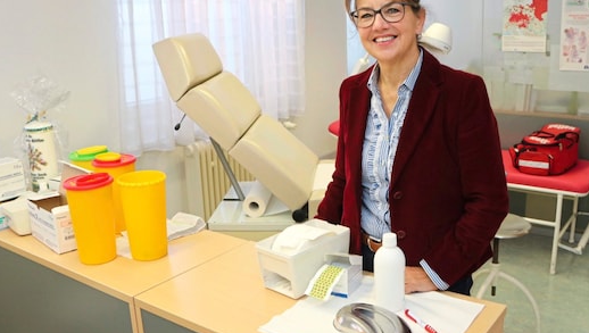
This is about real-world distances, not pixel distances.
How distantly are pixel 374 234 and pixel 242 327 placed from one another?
0.49 meters

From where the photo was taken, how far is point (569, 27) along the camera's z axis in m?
3.63

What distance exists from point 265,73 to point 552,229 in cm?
221

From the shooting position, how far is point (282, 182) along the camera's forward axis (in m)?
2.68

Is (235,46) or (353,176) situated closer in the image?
(353,176)

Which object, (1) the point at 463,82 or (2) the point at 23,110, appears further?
(2) the point at 23,110

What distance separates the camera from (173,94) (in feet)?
8.47

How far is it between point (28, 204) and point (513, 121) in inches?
123

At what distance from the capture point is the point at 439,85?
4.99 feet

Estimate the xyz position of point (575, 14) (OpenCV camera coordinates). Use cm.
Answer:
(173, -94, 359)

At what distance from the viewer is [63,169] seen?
2.14 meters

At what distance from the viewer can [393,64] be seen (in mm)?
1572

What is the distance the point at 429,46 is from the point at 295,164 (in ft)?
2.72

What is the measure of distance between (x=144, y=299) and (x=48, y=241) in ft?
1.81

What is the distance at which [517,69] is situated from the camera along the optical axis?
12.8 feet

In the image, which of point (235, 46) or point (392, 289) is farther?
point (235, 46)

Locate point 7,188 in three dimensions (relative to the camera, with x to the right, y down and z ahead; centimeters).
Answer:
(-105, 8, 222)

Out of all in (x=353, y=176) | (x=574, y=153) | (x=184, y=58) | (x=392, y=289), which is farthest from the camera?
(x=574, y=153)

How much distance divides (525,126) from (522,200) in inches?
20.2

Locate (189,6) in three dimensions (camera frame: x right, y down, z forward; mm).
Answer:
(-594, -907, 3392)

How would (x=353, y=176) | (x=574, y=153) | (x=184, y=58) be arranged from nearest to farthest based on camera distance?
(x=353, y=176), (x=184, y=58), (x=574, y=153)

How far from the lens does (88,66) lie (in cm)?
297

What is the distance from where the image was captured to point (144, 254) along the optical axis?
1.84 meters
